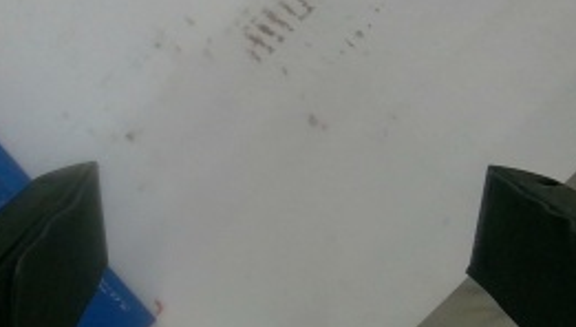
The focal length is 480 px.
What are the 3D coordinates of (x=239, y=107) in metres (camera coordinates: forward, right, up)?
(0.374, -0.038, 0.044)

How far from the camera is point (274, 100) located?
0.373m

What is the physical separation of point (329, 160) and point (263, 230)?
74 millimetres

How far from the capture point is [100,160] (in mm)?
373

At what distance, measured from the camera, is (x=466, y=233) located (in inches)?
14.40

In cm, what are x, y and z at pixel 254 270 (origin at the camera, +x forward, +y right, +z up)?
(36.6, -2.6, -8.2)

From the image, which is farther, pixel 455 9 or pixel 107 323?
pixel 455 9

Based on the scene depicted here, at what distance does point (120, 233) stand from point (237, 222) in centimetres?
9.4

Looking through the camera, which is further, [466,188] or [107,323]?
[466,188]

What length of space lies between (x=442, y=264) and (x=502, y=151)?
0.094 meters

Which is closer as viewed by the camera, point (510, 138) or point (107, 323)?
point (107, 323)

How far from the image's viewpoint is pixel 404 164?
0.369 m

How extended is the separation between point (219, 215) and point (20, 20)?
0.233 metres

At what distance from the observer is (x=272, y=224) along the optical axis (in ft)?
1.207

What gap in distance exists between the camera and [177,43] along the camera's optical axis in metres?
0.377

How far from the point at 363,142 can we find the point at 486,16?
13.2 cm

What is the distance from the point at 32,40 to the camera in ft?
1.246

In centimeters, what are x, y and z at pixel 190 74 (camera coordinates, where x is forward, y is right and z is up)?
(37.6, -7.7, 7.1)

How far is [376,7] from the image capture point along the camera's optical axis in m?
0.377

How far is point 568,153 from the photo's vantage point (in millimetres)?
368

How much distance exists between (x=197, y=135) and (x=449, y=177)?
0.193 m
